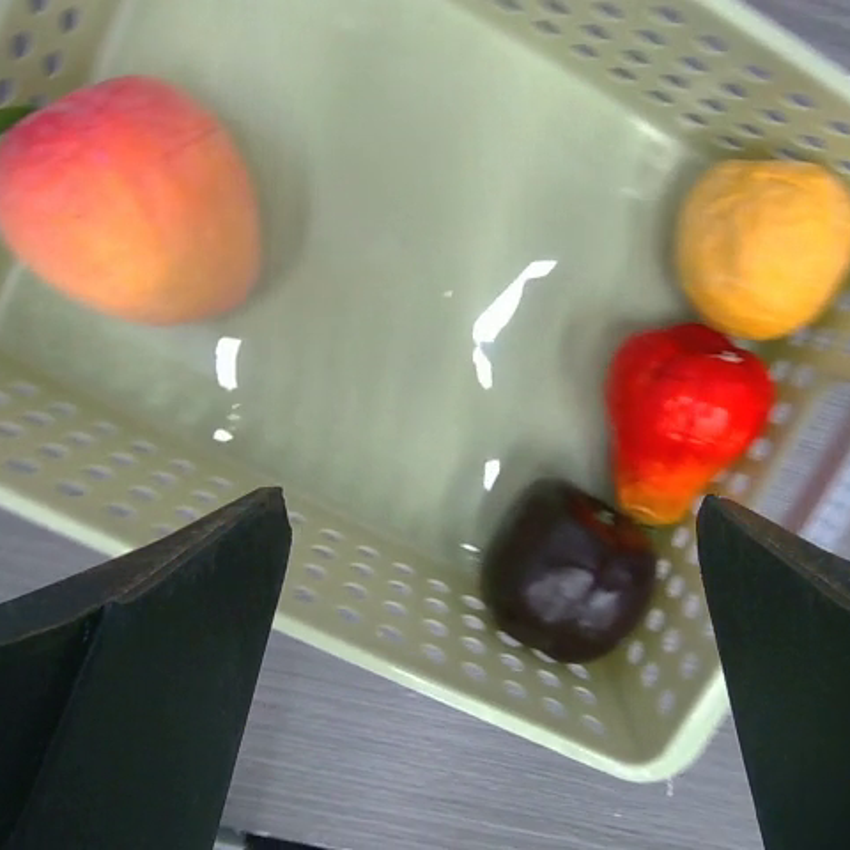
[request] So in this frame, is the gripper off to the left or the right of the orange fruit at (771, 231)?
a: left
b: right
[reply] a
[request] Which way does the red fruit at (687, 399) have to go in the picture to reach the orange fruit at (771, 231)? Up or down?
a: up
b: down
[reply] a
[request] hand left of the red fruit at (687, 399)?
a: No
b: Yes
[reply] b
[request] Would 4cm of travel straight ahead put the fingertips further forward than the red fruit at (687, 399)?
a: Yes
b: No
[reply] b
